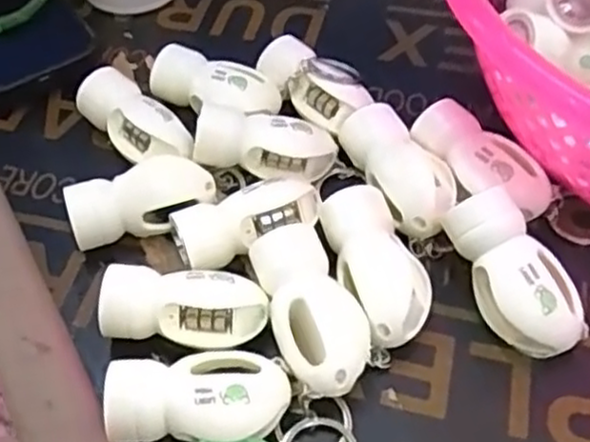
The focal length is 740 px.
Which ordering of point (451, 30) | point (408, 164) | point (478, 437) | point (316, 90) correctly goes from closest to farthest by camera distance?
1. point (478, 437)
2. point (408, 164)
3. point (316, 90)
4. point (451, 30)

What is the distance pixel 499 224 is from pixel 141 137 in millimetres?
166

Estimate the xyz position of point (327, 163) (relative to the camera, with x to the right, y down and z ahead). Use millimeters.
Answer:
(15, -28, 350)

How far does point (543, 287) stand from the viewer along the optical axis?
0.29 metres

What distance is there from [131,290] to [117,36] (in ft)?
0.62

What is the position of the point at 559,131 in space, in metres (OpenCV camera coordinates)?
(0.101, -0.035, 0.294)

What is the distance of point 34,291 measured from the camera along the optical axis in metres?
0.31

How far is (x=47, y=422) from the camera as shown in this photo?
278mm

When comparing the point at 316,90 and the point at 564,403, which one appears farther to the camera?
the point at 316,90

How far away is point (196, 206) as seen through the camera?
320mm

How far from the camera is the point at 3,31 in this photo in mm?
397

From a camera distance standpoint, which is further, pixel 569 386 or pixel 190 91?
pixel 190 91

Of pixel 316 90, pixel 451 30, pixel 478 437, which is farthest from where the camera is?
pixel 451 30

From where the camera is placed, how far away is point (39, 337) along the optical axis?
298mm

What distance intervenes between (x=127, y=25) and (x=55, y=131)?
0.09 m

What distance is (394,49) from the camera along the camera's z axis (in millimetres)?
415

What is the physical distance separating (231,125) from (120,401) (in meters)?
0.14

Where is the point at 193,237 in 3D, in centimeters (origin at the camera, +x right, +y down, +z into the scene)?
(-4.5, 0.7, 31.7)

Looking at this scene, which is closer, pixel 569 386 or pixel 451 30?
pixel 569 386

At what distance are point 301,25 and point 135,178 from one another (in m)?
0.16

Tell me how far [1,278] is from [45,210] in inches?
1.81

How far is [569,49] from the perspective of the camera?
312 millimetres

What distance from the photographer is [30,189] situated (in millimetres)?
356
